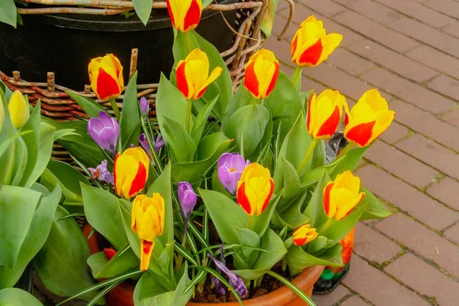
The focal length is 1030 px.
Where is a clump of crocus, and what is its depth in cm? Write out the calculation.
Location: (104, 131)
Edge pixels: (99, 112), (115, 154)
Span in pixels = sqrt((115 - 99)^2 + (154 - 112)^2) = 45 px
Actual span: about 4.9 cm
Distance from the camera = focal length * actual span / span in pixels = 1030 * 4.9 / 45 = 112.2 cm
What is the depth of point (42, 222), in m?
1.008
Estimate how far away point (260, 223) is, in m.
1.087
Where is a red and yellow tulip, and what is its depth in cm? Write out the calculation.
Location: (148, 224)
Edge pixels: (144, 270), (153, 193)
Span in pixels = sqrt((153 - 144)^2 + (270 - 193)^2) = 78 px
Actual span: about 7.2 cm
Distance from the camera = focal length * actual span / span in pixels = 1030 * 7.2 / 78 = 95.1 cm
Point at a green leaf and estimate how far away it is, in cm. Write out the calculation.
Location: (64, 258)
Edge pixels: (59, 206), (68, 295)
Span in pixels = sqrt((68 - 59)^2 + (295 - 206)^2) = 89 px
Actual span: about 9.5 cm
Distance from the camera = focal length * actual span / span in pixels = 1030 * 9.5 / 89 = 109.9 cm
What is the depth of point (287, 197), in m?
1.138
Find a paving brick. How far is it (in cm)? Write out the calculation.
Location: (406, 197)
Edge pixels: (357, 170), (452, 223)
Span in pixels = sqrt((452 - 357)^2 + (223 - 170)^2) = 109 px
Actual span: about 18.4 cm
Distance from the camera = focal length * actual span / span in pixels = 1030 * 18.4 / 109 = 173.9 cm
